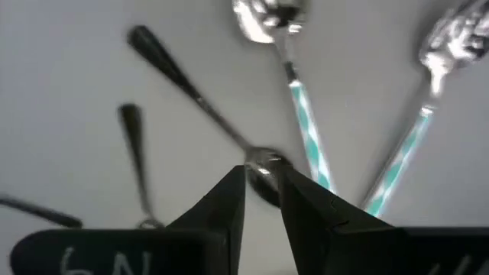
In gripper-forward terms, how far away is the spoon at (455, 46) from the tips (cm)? 7.1cm
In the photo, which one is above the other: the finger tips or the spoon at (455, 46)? the spoon at (455, 46)
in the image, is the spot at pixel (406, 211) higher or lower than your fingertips lower
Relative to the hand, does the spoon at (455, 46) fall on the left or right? right
